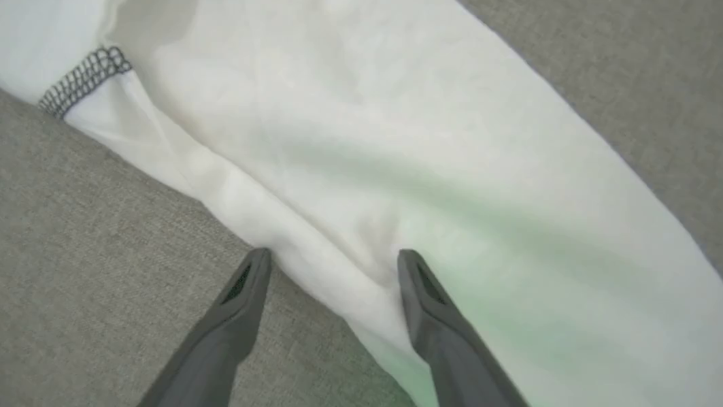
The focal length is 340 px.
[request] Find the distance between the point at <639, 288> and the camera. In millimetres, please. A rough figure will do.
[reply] 115
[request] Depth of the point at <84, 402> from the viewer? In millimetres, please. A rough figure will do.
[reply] 93
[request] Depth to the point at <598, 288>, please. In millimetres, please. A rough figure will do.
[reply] 114
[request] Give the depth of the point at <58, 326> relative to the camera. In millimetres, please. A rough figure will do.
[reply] 95
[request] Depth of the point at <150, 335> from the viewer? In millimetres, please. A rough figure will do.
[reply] 97
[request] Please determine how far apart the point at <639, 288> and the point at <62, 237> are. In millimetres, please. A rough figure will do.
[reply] 188
